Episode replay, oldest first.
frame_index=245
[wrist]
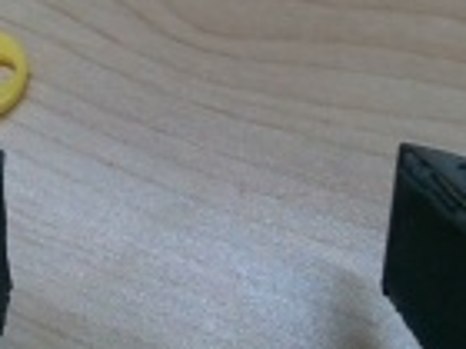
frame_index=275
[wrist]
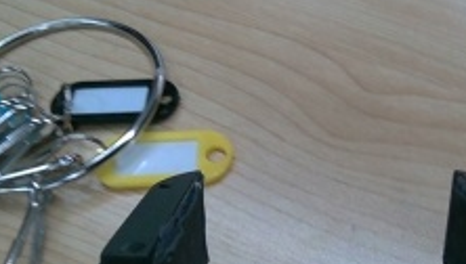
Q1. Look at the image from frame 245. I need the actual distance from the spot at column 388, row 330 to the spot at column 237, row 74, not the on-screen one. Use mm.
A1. 55 mm

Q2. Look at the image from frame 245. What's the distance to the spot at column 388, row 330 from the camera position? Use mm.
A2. 122 mm

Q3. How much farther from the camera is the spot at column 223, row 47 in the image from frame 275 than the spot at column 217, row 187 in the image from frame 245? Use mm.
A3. 63 mm

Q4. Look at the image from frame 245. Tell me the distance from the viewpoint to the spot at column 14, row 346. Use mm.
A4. 117 mm

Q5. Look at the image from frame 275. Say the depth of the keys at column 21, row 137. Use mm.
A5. 165 mm

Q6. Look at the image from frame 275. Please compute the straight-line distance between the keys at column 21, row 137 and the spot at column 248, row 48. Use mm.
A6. 90 mm

